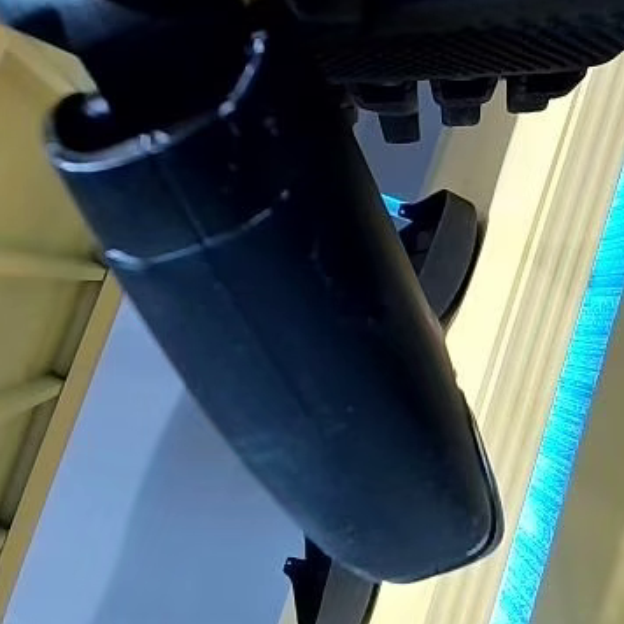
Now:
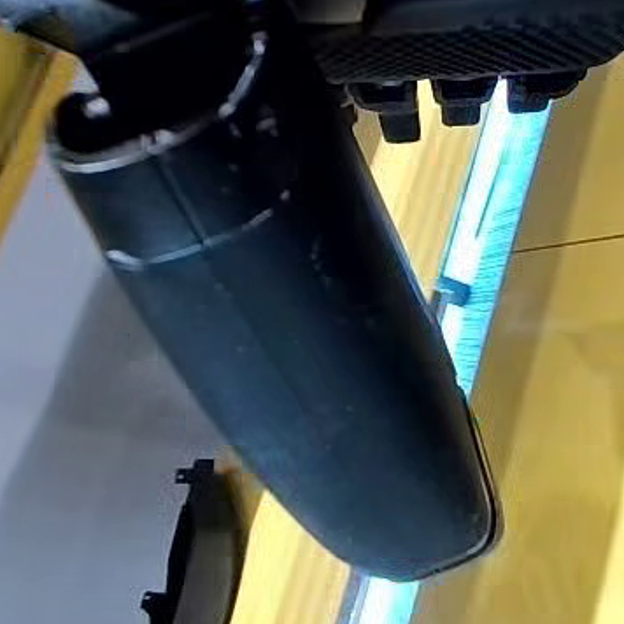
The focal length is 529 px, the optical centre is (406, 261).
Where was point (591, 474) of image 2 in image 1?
out of view
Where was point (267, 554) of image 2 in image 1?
hidden
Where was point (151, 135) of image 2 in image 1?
on the gripper
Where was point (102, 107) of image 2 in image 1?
on the gripper
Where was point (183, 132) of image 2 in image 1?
on the gripper
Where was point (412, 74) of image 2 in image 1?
on the gripper
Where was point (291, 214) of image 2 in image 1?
on the gripper
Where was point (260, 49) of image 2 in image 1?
on the gripper
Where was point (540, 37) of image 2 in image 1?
on the gripper
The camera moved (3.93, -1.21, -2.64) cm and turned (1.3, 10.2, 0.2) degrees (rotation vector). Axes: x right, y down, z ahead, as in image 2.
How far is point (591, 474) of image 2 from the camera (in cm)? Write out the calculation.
In image 1: out of view, so can't triangulate
Estimated depth ~ 60.3 cm
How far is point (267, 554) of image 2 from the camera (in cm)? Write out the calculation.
In image 1: hidden, so can't triangulate
Estimated depth ~ 38.8 cm
